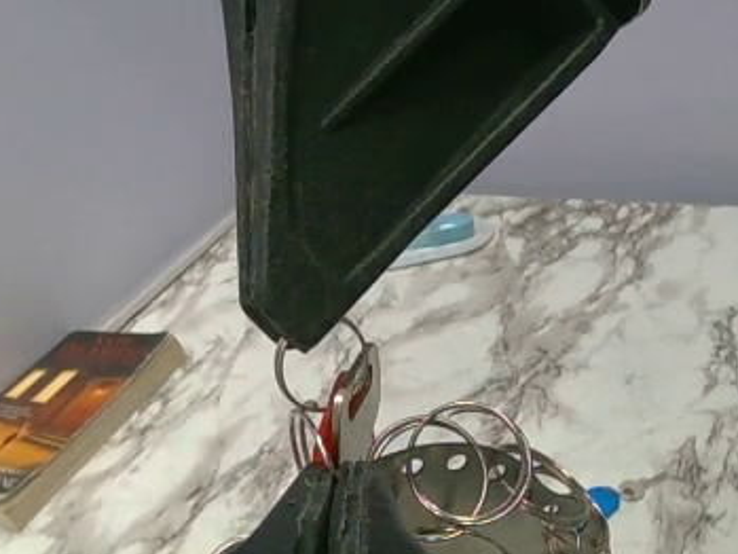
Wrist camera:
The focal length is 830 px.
[INFO] point (254,411) vs point (223,155) farther: point (223,155)
[INFO] point (117,178) vs point (127,500) farther: point (117,178)
[INFO] point (144,197) vs point (489,94) farther: point (144,197)
[INFO] point (356,15) depth from viewpoint (cm): 14.7
